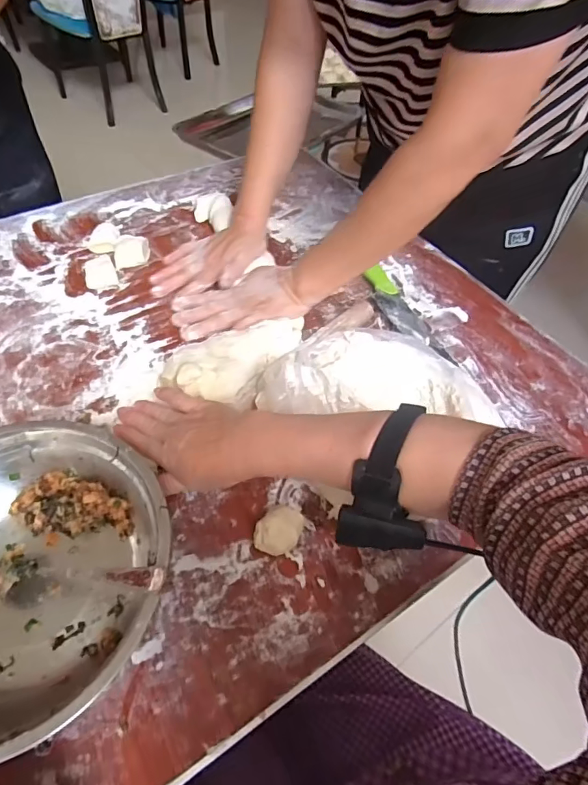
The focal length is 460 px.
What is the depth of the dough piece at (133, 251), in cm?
63.8
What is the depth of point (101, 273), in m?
0.60
